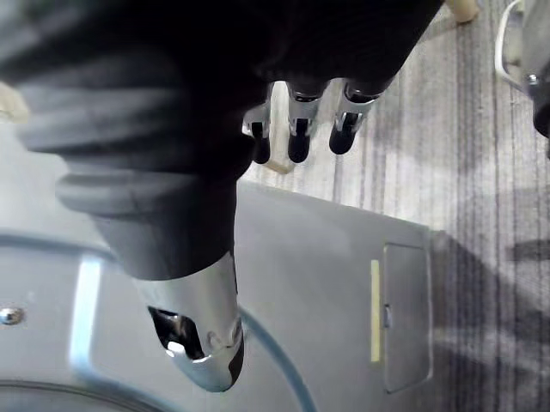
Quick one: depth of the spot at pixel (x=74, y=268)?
5.2 in.

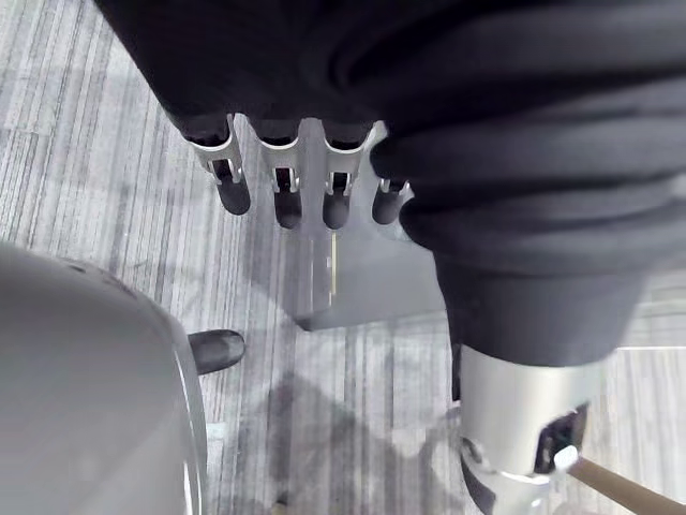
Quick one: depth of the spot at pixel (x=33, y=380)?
4.1 in.

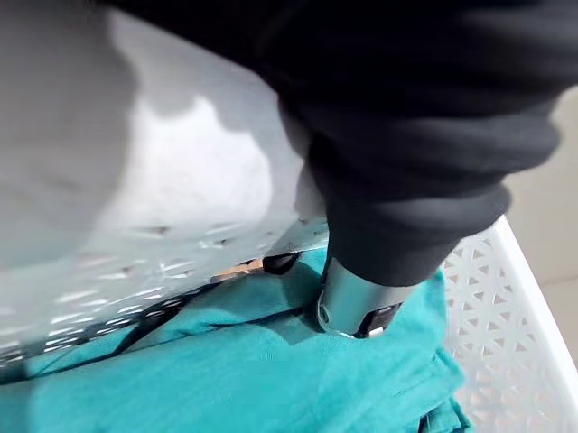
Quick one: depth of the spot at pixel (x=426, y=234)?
2.4 in.

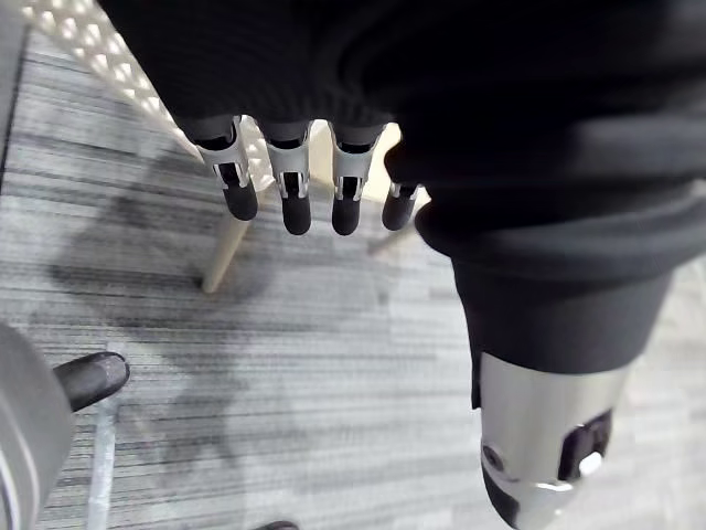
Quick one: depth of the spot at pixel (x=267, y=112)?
3.5 in.

